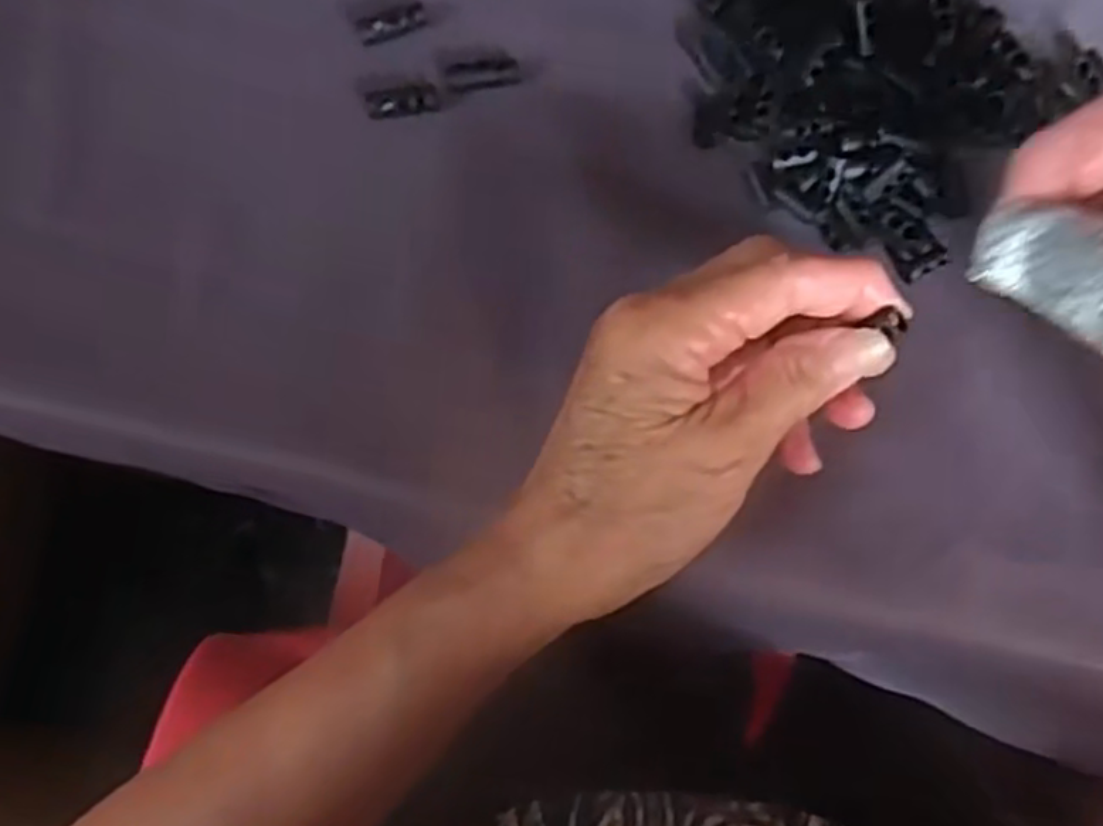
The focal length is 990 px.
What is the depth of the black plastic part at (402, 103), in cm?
34.4
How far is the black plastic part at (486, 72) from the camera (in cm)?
34.6
